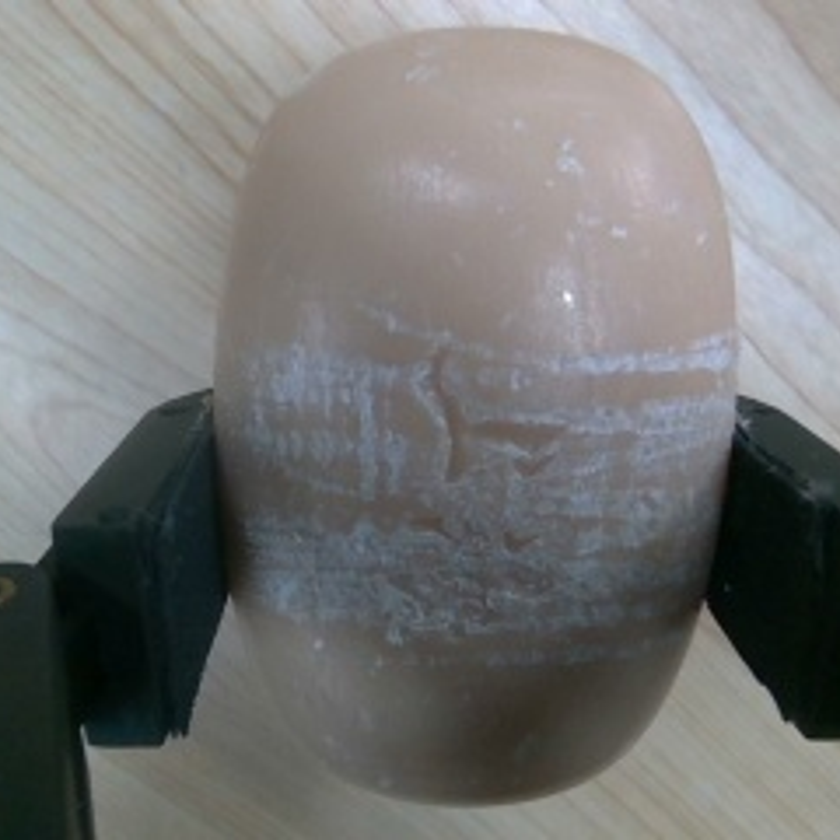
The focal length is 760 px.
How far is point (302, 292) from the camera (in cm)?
6.8
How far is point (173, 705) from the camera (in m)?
0.071
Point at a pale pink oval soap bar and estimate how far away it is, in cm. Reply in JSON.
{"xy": [474, 351], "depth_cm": 6.6}
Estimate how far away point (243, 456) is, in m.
0.078
